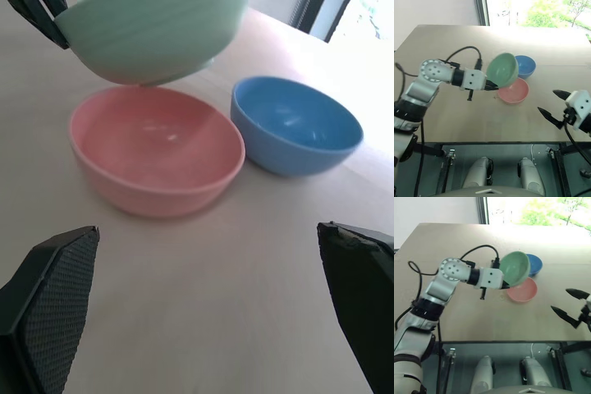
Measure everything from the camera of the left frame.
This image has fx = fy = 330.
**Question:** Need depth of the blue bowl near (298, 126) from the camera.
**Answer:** 0.354 metres, roughly.

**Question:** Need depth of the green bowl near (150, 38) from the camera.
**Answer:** 0.186 metres, roughly.

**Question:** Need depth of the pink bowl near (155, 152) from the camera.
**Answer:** 0.284 metres, roughly.

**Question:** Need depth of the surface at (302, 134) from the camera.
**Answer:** 0.351 metres, roughly.

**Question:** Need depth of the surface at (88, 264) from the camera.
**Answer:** 0.090 metres, roughly.

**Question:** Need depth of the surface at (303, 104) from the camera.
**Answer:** 0.352 metres, roughly.

